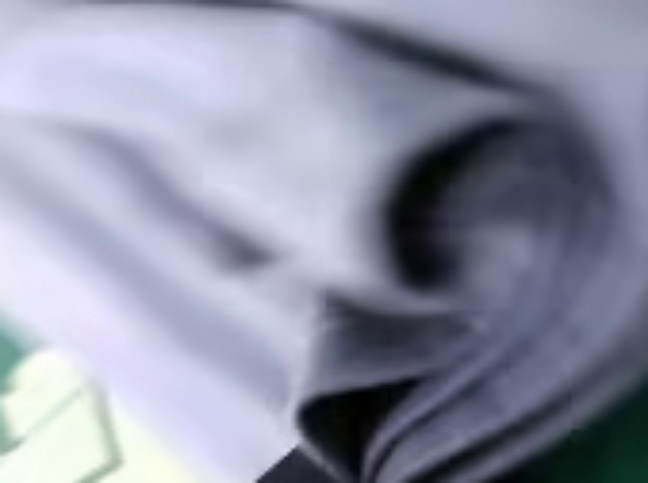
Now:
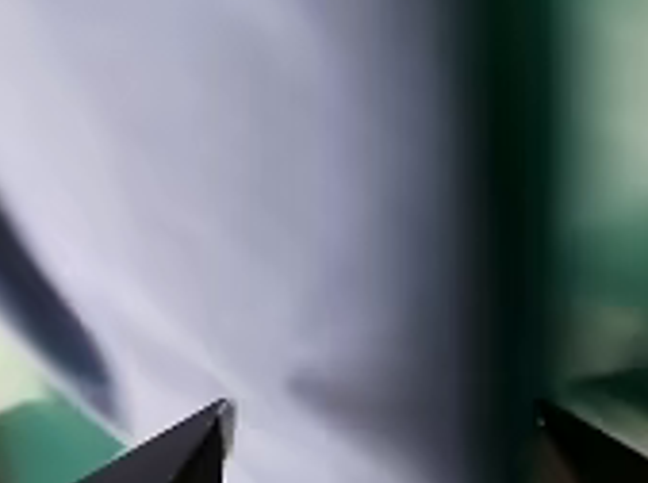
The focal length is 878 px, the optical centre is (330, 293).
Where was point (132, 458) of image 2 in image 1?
on the gripper
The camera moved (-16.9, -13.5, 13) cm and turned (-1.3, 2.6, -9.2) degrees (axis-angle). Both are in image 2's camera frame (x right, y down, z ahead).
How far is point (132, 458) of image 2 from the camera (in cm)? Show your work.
Match in image 1: it moves with the camera, so can't triangulate
Estimated depth ~ 13.5 cm
